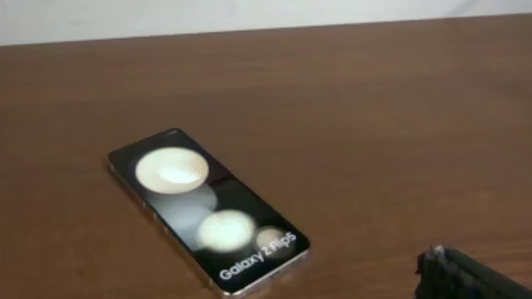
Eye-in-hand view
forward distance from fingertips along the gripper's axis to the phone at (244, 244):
17.1 cm
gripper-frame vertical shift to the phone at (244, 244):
down: 15.2 cm
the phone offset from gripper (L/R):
right: 3.0 cm
